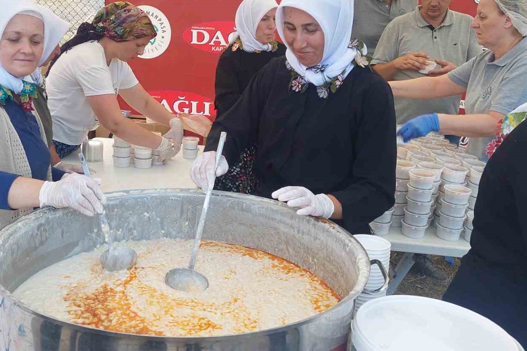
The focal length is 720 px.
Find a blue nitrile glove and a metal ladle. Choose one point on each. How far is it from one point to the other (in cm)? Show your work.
Blue nitrile glove: at (419, 127), depth ≈ 288.2 cm
Metal ladle: at (190, 274), depth ≈ 194.8 cm
Offset across the image ≈ 103.0 cm
Depth offset = 288.2 − 194.8 = 93.4 cm
Straight-line distance = √(offset across the image² + depth offset²) = √(103.0² + 93.4²) = 139.0 cm
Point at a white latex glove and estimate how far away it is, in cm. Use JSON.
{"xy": [73, 194], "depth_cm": 188.7}
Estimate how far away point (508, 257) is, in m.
1.965
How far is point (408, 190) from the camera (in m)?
2.858
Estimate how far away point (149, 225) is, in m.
2.178
